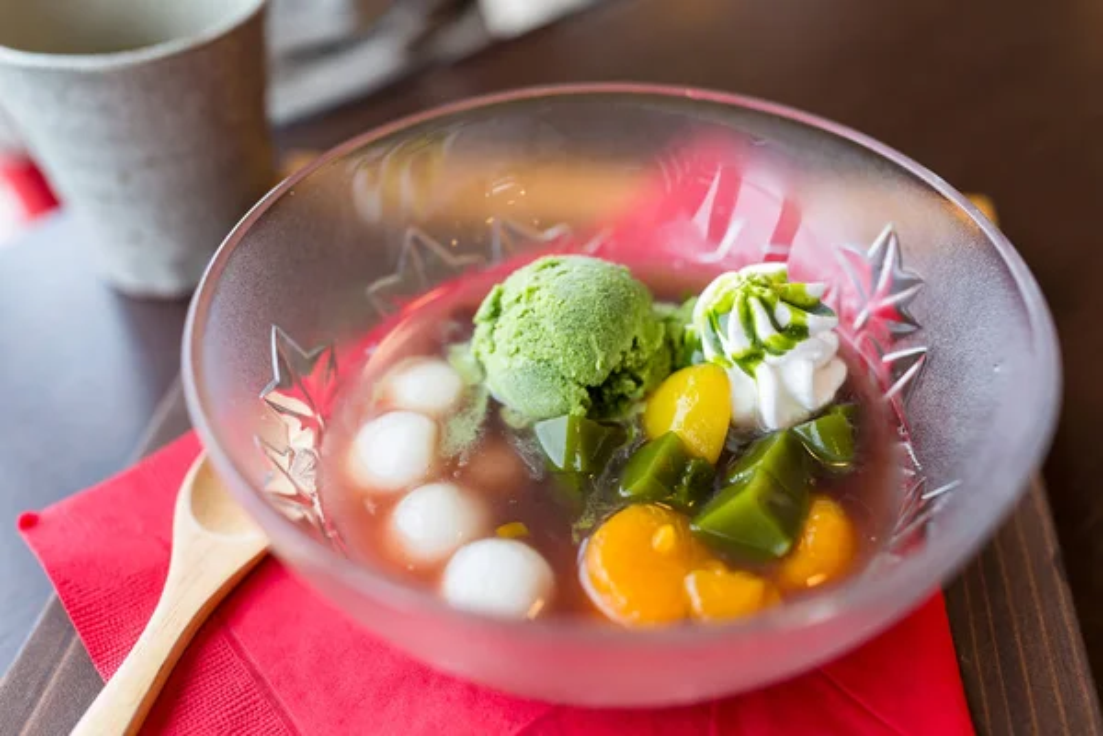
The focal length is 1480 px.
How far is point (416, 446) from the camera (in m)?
0.289
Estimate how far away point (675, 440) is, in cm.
27.8
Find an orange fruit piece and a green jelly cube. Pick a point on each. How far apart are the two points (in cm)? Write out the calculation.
Orange fruit piece: at (642, 565), depth ≈ 25.8 cm
Green jelly cube: at (754, 517), depth ≈ 26.1 cm
Offset across the image ≈ 2.2 cm
Depth offset = 26.1 - 25.8 = 0.3 cm
Distance = √(offset across the image² + depth offset²) = √(2.2² + 0.3²) = 2.2 cm
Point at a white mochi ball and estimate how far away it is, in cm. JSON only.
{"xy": [499, 578], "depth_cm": 26.2}
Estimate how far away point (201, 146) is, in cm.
33.8
